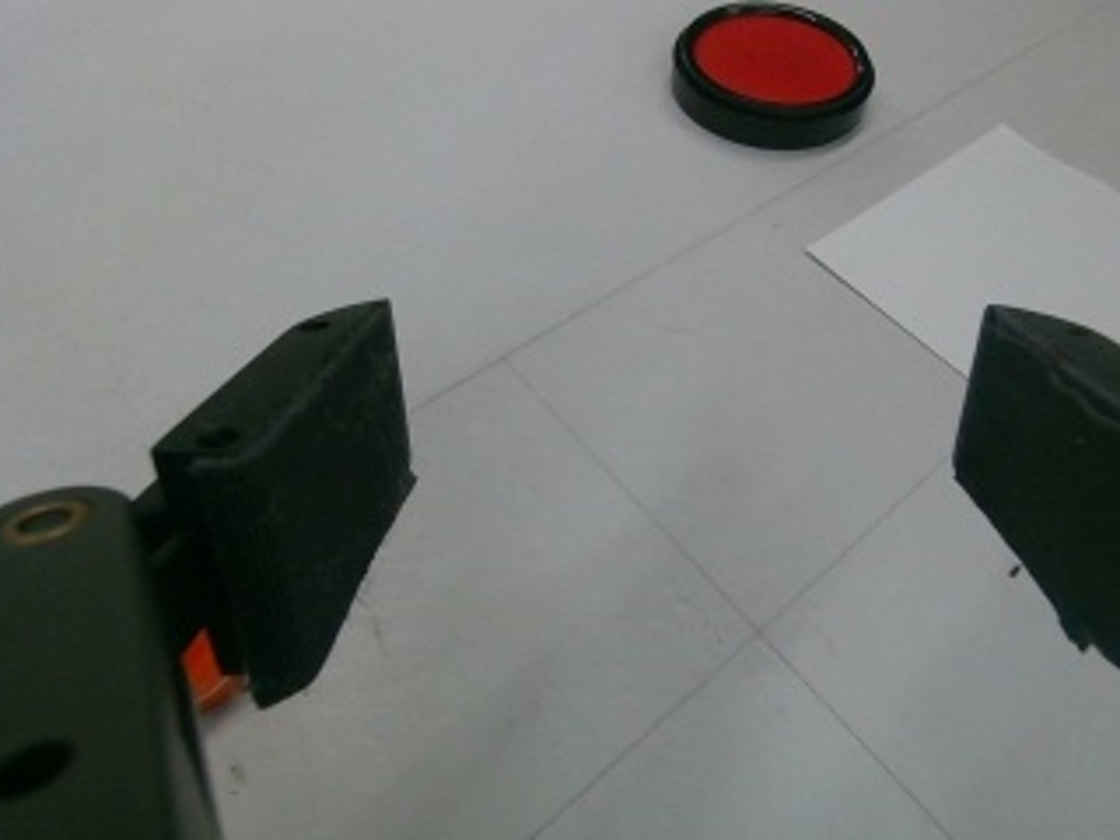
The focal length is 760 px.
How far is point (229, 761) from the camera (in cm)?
13.7
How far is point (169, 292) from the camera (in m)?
0.198
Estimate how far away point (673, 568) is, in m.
0.165
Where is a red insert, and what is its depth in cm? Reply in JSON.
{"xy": [771, 57], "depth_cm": 25.7}
